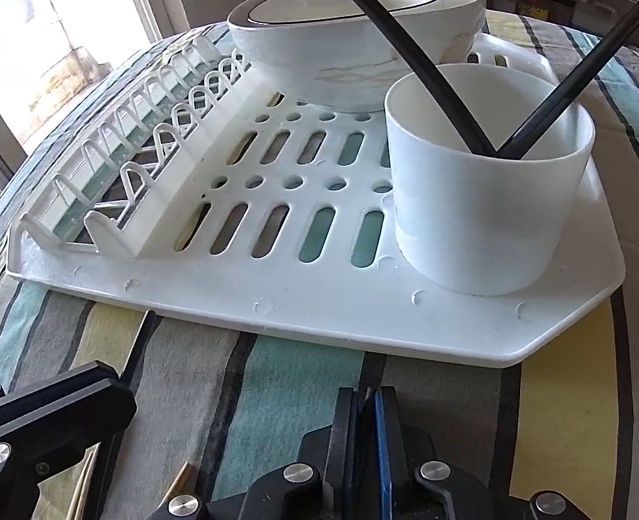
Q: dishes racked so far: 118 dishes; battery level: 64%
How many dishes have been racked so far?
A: 118 dishes have been racked so far.
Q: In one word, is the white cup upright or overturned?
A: Upright
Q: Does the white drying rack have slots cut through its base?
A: Yes, its base has several rows of slots and holes.
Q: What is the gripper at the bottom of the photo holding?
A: Nothing that can be seen
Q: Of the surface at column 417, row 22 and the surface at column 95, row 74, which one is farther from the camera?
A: The surface at column 95, row 74.
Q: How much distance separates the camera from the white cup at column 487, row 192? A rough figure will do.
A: 9 cm.
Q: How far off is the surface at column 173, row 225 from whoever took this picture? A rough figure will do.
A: 19 cm.
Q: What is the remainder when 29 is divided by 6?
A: Five
